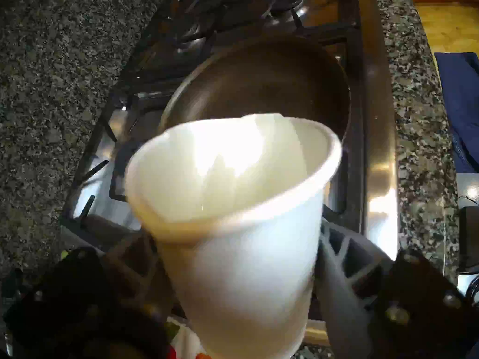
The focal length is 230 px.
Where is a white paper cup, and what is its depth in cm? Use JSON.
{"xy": [240, 266], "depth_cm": 6.1}
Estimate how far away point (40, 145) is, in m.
0.380
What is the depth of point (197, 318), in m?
0.079
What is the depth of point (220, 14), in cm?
39.7
